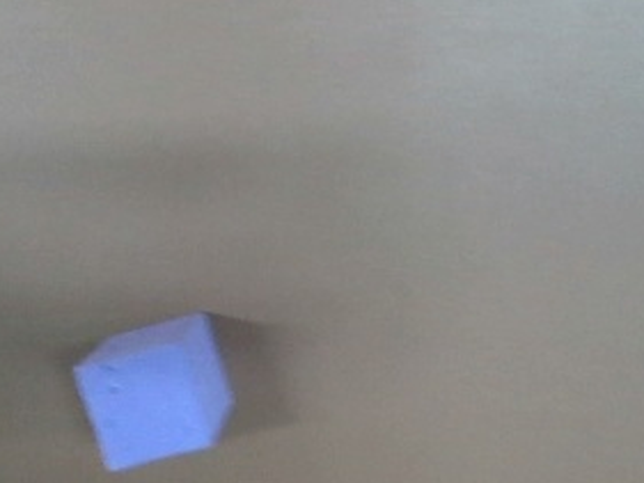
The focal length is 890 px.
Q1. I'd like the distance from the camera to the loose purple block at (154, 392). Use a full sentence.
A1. The loose purple block at (154, 392) appears at a camera distance of 47.1 cm.

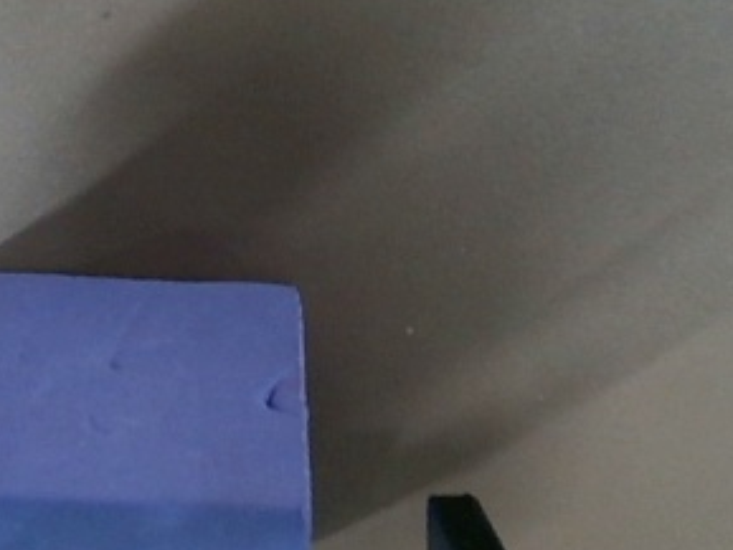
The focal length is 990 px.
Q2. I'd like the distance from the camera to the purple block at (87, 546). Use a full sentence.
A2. The purple block at (87, 546) appears at a camera distance of 12.1 cm.

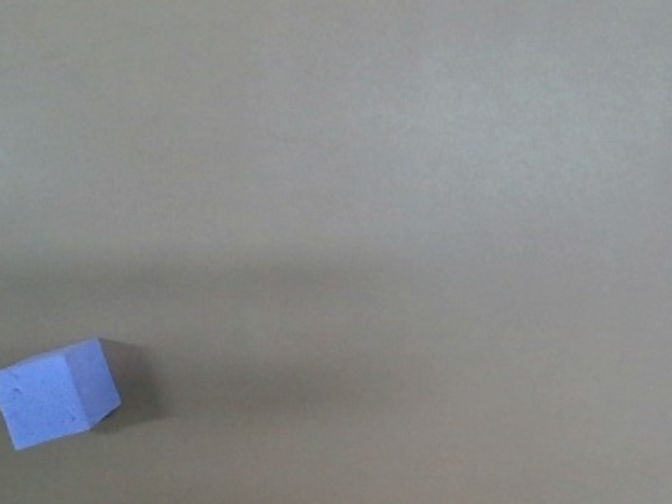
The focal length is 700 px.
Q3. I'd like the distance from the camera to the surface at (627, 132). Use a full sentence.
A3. The surface at (627, 132) appears at a camera distance of 54.8 cm.

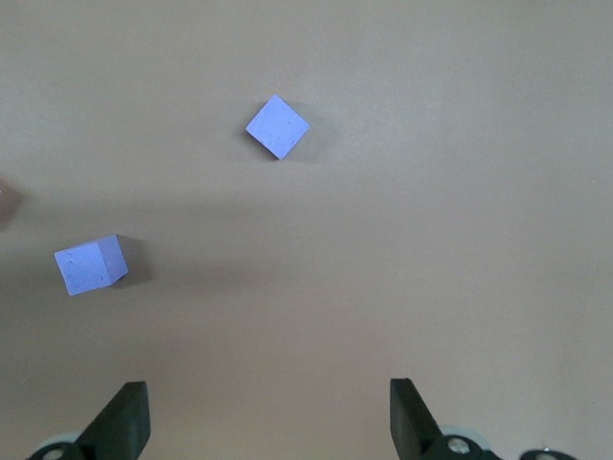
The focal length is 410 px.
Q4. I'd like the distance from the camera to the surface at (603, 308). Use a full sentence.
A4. The surface at (603, 308) appears at a camera distance of 66.4 cm.

